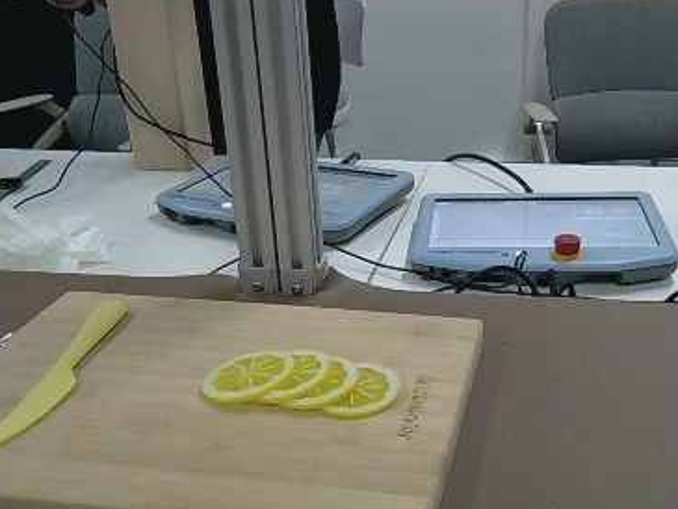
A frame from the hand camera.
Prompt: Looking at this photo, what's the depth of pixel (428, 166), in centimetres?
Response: 133.2 cm

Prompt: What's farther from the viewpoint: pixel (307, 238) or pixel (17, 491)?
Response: pixel (307, 238)

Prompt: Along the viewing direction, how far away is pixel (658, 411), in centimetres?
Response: 52.0 cm

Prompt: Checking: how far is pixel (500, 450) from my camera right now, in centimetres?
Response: 49.6 cm

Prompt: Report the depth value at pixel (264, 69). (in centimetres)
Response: 62.8 cm

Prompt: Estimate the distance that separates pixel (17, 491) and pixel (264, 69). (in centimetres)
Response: 32.5 cm

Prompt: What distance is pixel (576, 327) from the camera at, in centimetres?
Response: 62.6 cm

